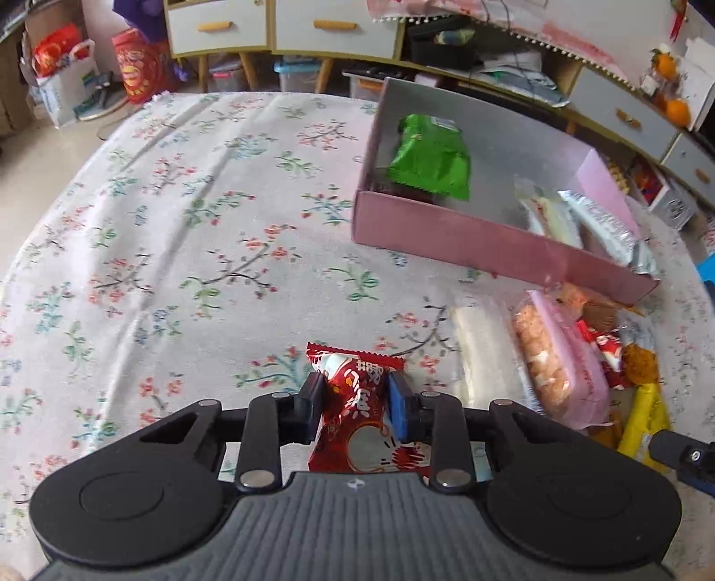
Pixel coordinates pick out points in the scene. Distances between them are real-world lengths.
Measure the straight-line distance from the point at (324, 81) to the point at (384, 119). Answer: 79.2 cm
Which of the two, the point at (410, 436) or the point at (92, 308), is further from the camera? Answer: The point at (92, 308)
When you look at this photo, can you tell me which of the two, the point at (355, 206) or the point at (293, 31), is positioned farther away from the camera that took it? Answer: The point at (293, 31)
Need depth of the point at (283, 137) from the camera. Answer: 26.7 cm
How far does the point at (355, 206) sit from the point at (283, 137)? Answer: 14.1 cm
Let me know the depth of the point at (384, 119). Answer: 28.5 cm
The point at (410, 436) is how far from the point at (92, 308)? Answer: 20.4 cm
